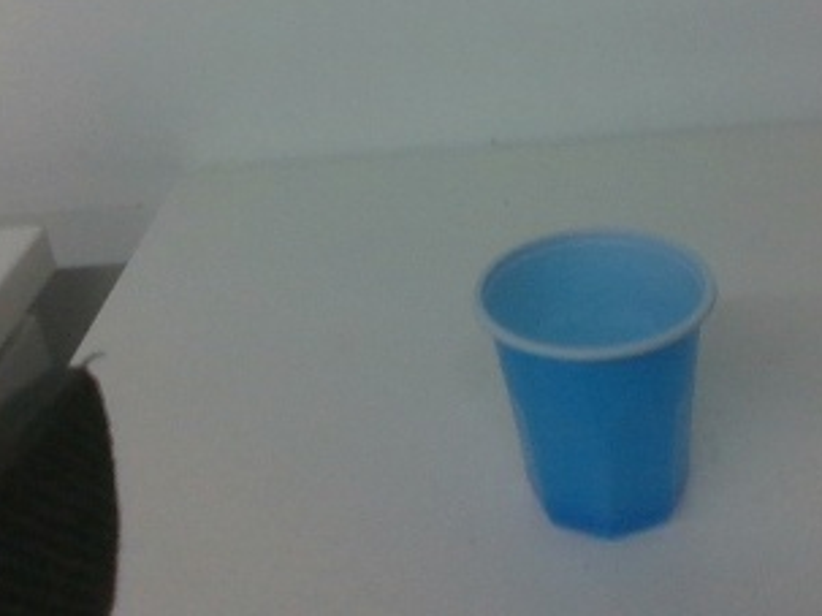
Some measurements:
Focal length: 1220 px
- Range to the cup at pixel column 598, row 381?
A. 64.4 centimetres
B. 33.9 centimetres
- B
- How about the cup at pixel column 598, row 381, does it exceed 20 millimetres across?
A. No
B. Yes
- B
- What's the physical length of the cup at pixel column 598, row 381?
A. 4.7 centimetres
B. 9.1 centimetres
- B
